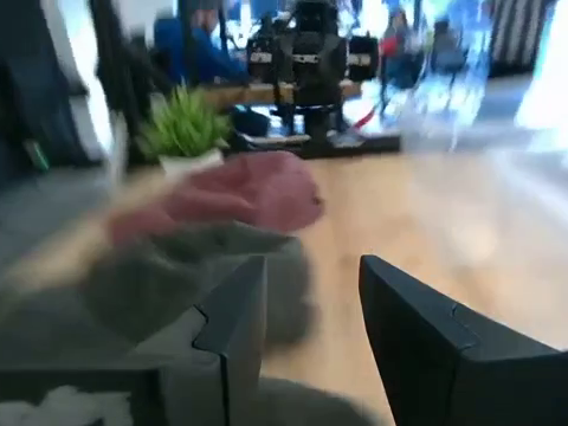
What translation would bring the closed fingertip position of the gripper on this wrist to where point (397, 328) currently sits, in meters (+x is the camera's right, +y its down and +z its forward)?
(0.013, 0.005, -0.029)

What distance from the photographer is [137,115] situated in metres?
0.723

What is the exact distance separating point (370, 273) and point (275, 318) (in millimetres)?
208

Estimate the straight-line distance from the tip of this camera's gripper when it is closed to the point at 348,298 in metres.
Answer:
0.259

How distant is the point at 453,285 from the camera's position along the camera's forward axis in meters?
0.362

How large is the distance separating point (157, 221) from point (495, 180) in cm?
48.9

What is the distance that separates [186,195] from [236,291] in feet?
1.304

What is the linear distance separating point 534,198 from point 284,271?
409 mm

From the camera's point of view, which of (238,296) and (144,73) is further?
(144,73)

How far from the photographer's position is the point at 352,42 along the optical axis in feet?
1.772

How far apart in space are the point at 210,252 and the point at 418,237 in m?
0.247

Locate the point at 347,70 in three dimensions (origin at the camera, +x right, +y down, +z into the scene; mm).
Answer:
(92, -207, 557)

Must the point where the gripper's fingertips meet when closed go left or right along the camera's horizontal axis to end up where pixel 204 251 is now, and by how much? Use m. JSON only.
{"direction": "left", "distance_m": 0.082}

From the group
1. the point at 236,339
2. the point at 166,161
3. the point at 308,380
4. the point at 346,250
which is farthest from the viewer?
the point at 166,161

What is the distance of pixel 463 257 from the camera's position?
40.4 cm

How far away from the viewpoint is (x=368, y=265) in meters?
0.098

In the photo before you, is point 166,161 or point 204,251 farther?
point 166,161

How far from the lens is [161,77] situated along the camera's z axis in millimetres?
717

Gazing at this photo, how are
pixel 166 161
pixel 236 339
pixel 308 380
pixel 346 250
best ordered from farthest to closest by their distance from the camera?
pixel 166 161 > pixel 346 250 > pixel 308 380 > pixel 236 339

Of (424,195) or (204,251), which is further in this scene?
(424,195)

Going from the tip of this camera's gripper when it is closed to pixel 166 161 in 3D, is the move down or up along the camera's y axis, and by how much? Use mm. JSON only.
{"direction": "up", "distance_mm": 96}

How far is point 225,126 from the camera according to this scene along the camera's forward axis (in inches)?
23.28

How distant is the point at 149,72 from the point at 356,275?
556 mm

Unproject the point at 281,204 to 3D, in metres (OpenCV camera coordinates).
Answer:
(-0.003, -0.010, 0.451)

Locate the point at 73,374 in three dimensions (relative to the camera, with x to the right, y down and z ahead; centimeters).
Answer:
(-1.9, 1.4, 3.4)

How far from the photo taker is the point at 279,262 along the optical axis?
0.961 feet

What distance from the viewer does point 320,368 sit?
28.4 centimetres
